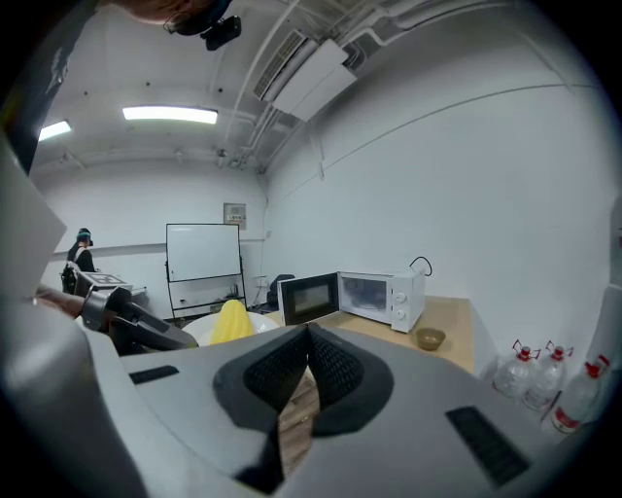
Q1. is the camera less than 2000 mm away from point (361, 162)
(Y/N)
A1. Y

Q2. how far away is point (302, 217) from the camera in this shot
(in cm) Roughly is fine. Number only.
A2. 192

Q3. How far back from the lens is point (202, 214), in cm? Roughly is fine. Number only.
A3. 217

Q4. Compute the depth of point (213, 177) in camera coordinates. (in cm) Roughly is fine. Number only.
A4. 226

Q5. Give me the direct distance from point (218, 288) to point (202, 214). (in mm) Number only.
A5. 1305

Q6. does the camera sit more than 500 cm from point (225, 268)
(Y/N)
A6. N

